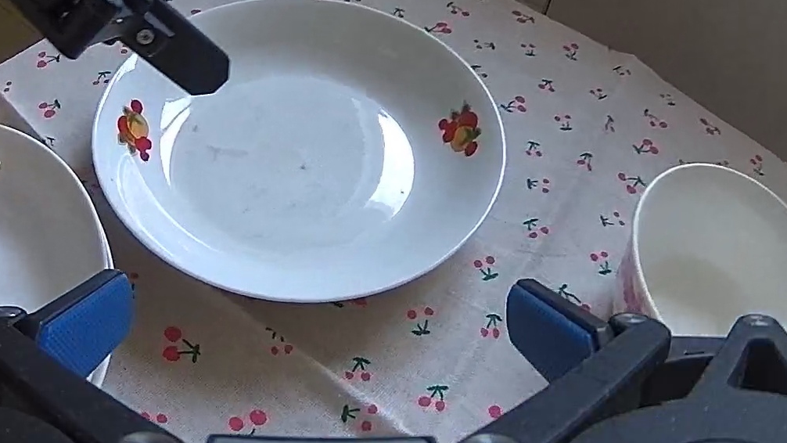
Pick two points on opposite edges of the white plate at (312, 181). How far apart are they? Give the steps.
True size ~ 17.2 cm
Edge pixels: (93, 149), (504, 149)
Apparent size = 504 - 93 = 411 px
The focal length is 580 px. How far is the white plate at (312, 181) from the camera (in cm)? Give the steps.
Depth = focal length * true size / apparent size = 580 * 17.2 / 411 = 24.3 cm
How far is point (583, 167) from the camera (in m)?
0.280
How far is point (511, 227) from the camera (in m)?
0.252
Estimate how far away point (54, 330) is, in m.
0.093
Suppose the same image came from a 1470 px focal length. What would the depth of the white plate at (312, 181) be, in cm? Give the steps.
Depth = focal length * true size / apparent size = 1470 * 17.2 / 411 = 61.5 cm
